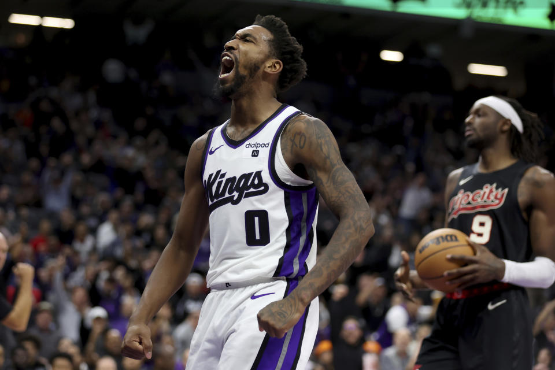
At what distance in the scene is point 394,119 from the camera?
1936 centimetres

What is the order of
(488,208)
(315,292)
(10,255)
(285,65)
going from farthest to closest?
(10,255) → (488,208) → (285,65) → (315,292)

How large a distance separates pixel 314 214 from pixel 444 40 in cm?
1859

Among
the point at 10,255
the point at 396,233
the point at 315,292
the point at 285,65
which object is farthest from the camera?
the point at 396,233

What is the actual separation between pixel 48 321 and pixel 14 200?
4.07m

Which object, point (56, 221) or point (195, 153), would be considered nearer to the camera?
point (195, 153)

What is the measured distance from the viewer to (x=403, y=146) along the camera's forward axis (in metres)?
18.6

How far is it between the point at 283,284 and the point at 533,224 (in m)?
1.97

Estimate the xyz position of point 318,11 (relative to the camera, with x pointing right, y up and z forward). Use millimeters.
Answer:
(1043, 4448, 18531)

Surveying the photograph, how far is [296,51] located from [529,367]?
7.45 ft

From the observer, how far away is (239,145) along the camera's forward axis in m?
3.24

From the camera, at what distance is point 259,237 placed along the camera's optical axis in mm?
3045

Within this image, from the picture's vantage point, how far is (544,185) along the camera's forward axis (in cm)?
428

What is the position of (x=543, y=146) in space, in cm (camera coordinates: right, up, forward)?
(682, 99, 1855)

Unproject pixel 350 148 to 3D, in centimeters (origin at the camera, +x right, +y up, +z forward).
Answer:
(178, 88, 1766)

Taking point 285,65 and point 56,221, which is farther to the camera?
point 56,221

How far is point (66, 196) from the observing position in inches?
509

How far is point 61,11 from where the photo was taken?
18.8m

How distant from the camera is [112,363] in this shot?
313 inches

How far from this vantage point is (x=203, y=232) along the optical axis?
365cm

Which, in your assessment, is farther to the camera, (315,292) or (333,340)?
(333,340)

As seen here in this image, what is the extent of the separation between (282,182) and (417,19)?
1280 centimetres

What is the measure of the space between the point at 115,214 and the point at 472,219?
841 centimetres
